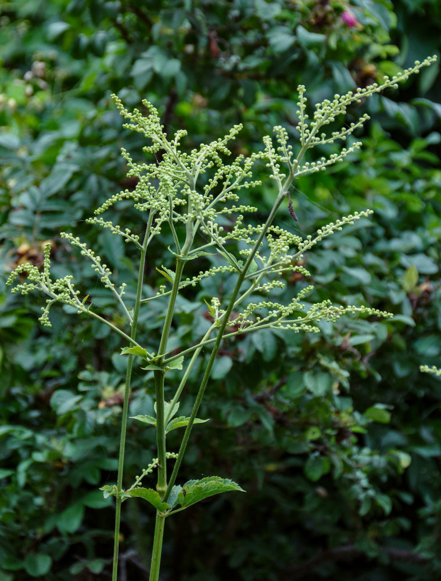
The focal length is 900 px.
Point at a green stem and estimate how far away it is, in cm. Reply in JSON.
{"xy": [221, 339], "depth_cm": 84.6}
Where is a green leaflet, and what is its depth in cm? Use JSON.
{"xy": [205, 489], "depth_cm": 88.7}
